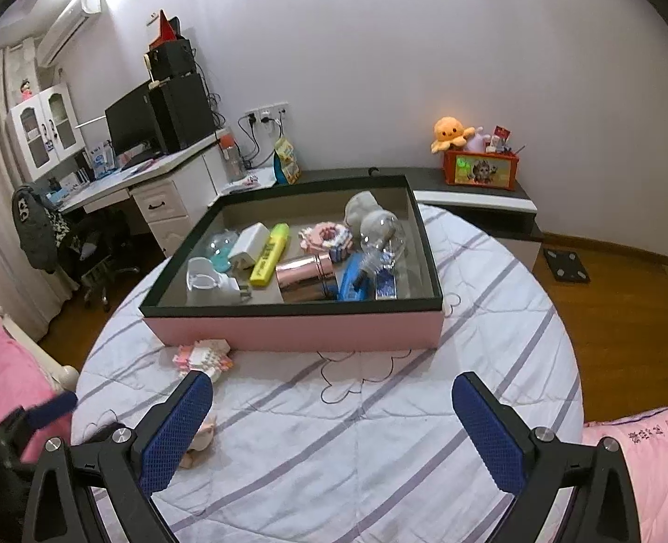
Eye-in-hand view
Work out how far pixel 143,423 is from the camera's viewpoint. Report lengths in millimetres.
65 mm.

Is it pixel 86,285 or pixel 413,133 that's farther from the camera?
Pixel 86,285.

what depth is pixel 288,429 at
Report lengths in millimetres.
190 mm.

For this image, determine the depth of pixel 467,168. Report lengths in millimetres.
1071 mm.

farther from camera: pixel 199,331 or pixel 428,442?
Pixel 199,331.

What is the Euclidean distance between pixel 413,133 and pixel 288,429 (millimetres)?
1361 mm.

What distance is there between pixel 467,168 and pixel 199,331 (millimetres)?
1186 mm.

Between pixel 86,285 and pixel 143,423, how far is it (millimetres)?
2389 mm.

